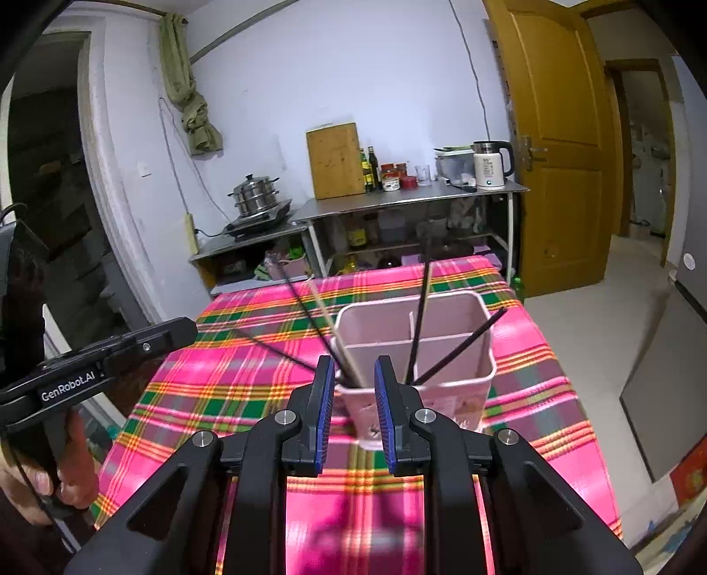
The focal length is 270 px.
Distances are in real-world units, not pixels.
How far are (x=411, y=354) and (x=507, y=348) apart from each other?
0.21 metres

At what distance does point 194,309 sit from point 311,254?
2.548ft

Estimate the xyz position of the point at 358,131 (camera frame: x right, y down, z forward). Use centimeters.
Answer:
(4.0, -98.8, 140.6)

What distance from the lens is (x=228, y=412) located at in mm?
369

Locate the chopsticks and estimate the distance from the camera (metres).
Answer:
(420, 319), 0.234 metres

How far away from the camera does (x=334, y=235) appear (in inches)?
63.00

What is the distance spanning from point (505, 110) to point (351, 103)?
0.98 meters

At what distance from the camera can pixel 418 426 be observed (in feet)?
0.25

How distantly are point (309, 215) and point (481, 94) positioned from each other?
1313 millimetres

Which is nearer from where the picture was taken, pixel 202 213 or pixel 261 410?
pixel 261 410

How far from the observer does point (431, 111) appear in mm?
1292

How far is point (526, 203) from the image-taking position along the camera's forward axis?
1.16 meters

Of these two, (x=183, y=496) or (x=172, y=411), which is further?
(x=172, y=411)

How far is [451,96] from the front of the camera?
122.1 cm

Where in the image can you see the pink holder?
(446, 354)

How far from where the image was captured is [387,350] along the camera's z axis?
26.2cm

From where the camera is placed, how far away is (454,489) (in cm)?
5.0

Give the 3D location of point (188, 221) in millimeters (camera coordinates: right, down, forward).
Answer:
(-929, -429, 1306)

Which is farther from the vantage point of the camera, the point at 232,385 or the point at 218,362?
the point at 218,362
